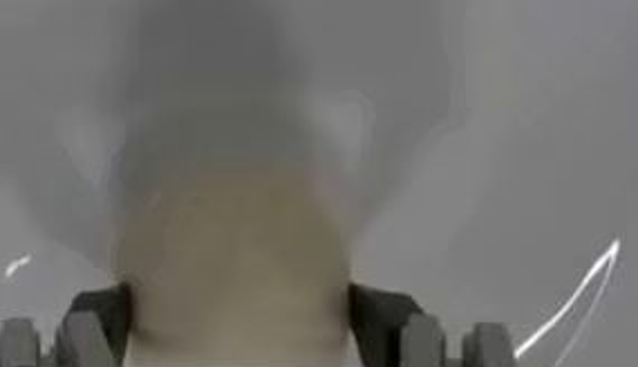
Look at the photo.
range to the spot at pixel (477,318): 281 mm.
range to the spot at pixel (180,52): 240 mm.
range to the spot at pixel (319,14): 253 mm.
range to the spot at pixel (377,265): 270 mm.
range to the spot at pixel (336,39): 256 mm.
